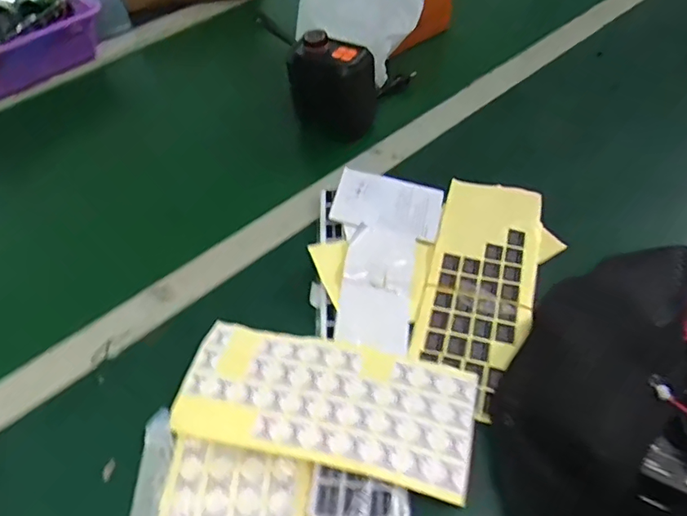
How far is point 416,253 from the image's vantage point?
0.47m

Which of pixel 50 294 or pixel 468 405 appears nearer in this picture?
pixel 468 405

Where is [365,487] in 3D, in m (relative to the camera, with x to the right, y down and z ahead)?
(0.014, 0.148, 0.346)

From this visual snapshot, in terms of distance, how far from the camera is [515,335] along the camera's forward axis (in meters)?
0.41

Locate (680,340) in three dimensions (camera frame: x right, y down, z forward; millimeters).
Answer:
(218, 53, 348)

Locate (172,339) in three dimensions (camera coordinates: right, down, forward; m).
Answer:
(-0.143, 0.068, 0.451)

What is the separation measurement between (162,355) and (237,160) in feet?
1.70

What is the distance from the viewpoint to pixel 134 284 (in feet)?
3.61

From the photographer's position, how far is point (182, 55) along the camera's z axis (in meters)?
0.81

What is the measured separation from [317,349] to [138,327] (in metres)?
0.16

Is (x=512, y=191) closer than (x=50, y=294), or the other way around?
(x=512, y=191)

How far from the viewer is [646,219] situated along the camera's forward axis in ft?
2.11

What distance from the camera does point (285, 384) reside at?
391mm

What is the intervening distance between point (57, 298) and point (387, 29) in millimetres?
838

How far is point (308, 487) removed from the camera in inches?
13.83

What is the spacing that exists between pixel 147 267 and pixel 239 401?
2.537 ft

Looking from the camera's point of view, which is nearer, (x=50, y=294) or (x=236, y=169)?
(x=236, y=169)

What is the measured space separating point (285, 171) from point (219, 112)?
13.9 cm

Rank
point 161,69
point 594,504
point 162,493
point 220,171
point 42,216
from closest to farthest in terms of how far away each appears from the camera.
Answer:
point 594,504
point 162,493
point 161,69
point 220,171
point 42,216

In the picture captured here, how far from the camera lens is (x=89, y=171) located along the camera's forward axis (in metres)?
0.98

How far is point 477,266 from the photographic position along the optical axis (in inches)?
18.13

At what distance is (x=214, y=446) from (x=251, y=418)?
0.03 m

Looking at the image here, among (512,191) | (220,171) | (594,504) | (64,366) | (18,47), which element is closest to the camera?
(594,504)
